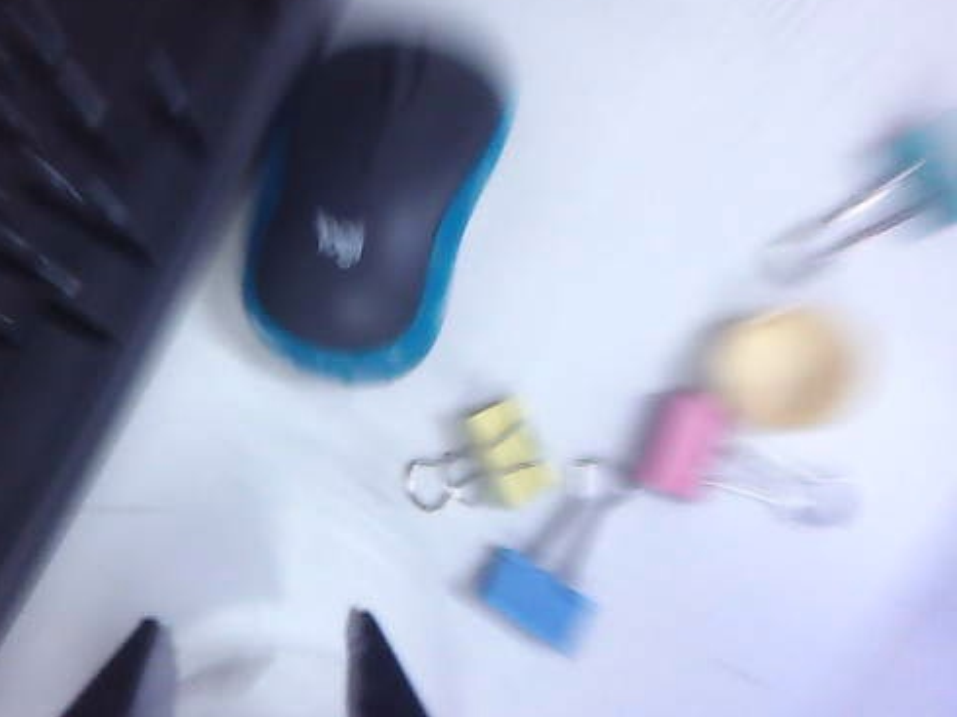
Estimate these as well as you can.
- left or right: which way does the blue-and-black mouse go to reach the keyboard seen at (55, 14)? Return JSON.
- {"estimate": "left"}
- For moving the keyboard seen at (55, 14) to the blue-and-black mouse, state the direction in the image: up or down. Return JSON.
- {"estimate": "down"}
- Does pushing the gripper 40 centimetres ahead make its fingertips undershoot the keyboard seen at (55, 14)? Return JSON.
- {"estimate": false}
- Assess: does a 6 centimetres forward motion of the gripper take the fingertips past the blue-and-black mouse? Return JSON.
- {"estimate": false}
